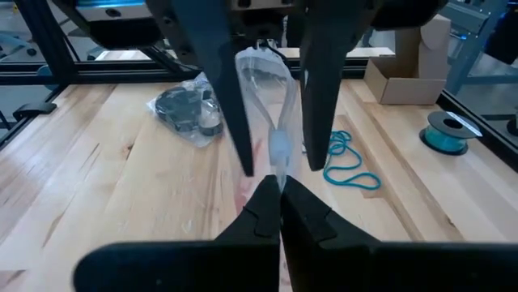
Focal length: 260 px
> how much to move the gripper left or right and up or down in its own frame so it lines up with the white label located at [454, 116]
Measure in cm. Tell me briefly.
Go 29.0 centimeters right and 4.4 centimeters down.
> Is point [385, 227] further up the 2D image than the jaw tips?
No.
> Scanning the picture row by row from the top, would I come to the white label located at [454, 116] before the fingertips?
Yes.
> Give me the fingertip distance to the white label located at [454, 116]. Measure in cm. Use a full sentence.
The white label located at [454, 116] lies roughly 41.5 centimeters from the fingertips.
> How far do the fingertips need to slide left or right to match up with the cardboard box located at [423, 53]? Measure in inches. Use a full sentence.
Taken left-right from the claw, the cardboard box located at [423, 53] is located 10.2 inches right.
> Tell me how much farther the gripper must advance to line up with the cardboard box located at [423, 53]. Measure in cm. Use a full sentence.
Counting only the direction the gripper points, the cardboard box located at [423, 53] is ahead of the jaw tips by 35.7 centimeters.
